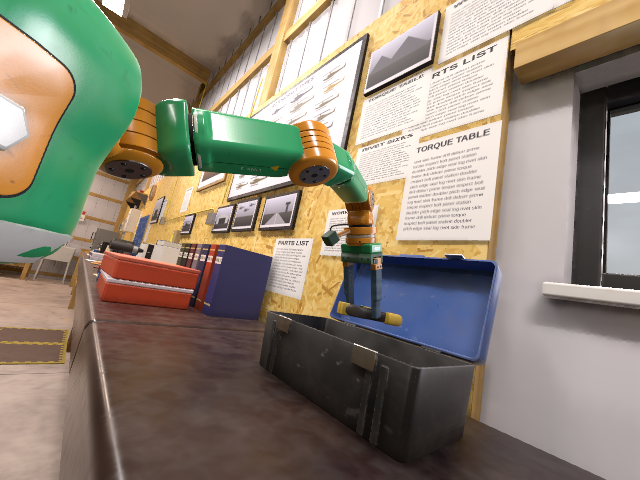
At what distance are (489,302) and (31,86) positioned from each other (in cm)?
65.8

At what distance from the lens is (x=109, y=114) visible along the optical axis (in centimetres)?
21.5

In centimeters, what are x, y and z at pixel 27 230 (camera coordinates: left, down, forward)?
(18.7, -0.6, 17.8)

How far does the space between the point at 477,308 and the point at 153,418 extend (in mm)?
604

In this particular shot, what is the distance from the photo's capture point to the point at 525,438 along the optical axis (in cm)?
58.1

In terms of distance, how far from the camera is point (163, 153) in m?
0.295

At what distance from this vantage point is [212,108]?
11.015 feet

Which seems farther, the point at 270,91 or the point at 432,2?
the point at 270,91

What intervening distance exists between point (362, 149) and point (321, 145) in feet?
2.587

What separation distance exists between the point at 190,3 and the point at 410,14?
3.058 metres

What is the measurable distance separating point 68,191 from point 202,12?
3.956m

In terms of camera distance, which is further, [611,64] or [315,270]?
[315,270]

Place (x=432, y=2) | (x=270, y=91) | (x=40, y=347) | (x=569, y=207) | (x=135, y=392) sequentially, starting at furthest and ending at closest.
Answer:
(x=40, y=347)
(x=270, y=91)
(x=432, y=2)
(x=569, y=207)
(x=135, y=392)

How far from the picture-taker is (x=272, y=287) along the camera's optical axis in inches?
52.00

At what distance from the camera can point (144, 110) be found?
0.960ft

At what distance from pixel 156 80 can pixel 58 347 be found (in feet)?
13.039

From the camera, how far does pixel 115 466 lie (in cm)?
26.5

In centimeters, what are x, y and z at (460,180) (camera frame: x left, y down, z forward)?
(-38.6, -16.3, 76.8)

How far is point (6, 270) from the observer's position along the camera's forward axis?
6511 millimetres

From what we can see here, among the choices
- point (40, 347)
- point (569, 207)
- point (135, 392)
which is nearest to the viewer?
point (135, 392)

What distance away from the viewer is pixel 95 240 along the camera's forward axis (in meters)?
6.915

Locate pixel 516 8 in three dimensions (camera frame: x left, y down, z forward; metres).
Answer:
(-0.548, -0.646, 0.780)
